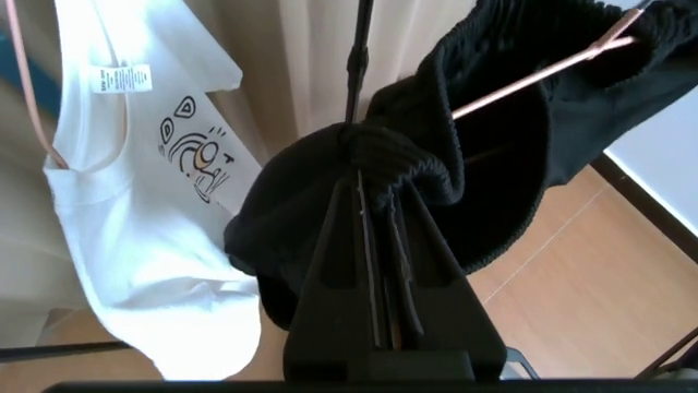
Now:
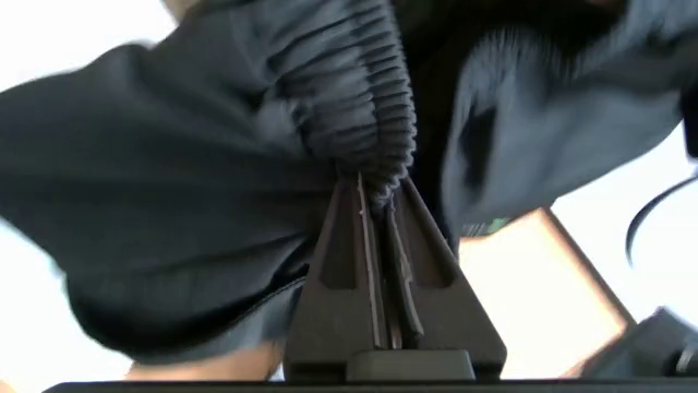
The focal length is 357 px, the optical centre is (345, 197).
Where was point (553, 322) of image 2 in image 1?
[642, 294]
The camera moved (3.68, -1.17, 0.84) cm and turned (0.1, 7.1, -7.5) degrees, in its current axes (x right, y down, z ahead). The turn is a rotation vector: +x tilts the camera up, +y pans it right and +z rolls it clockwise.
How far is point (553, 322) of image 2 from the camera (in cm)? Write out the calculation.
Match in image 1: (642, 294)
Lens distortion: small
Without the rotation = (642, 294) rotated by (-0.1, -7.1, 7.5) degrees = (561, 318)
Parallax in x = 561 − 553 = 8 px, too small to triangulate
Depth by eye ≈ 140.8 cm
